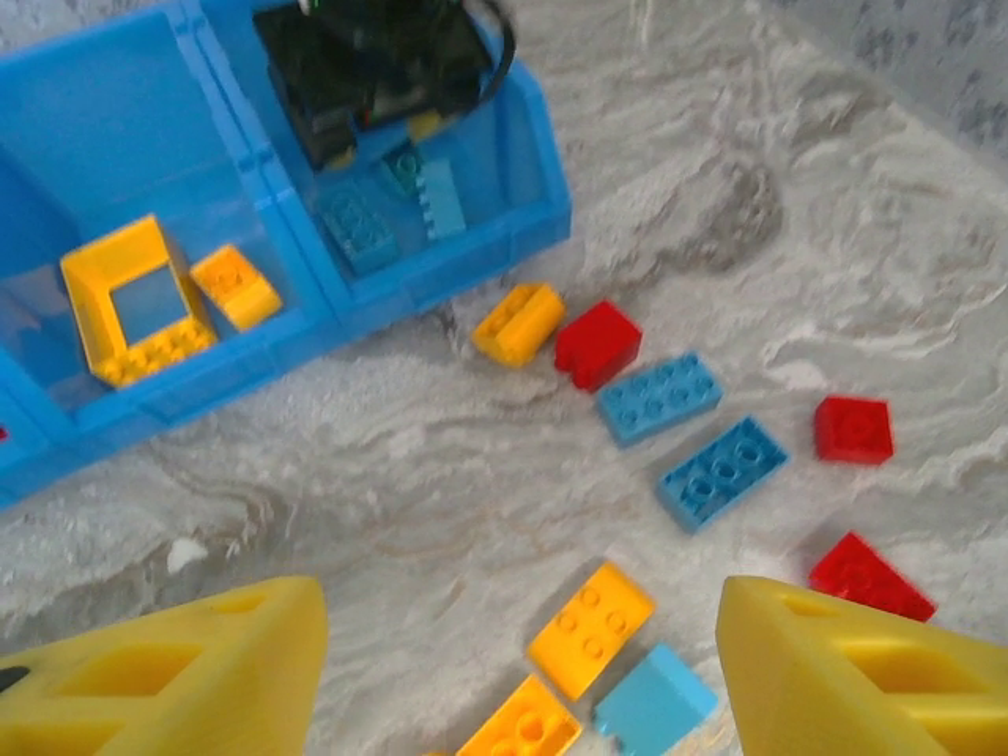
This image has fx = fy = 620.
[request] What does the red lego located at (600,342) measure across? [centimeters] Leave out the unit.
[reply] 4.6
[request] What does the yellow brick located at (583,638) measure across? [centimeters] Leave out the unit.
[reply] 3.1
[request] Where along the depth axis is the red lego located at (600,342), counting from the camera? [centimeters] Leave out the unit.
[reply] 34.7
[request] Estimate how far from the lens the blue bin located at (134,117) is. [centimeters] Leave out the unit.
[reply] 41.4
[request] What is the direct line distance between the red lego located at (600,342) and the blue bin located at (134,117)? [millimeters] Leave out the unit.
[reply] 350
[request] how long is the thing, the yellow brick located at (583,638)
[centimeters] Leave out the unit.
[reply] 5.8
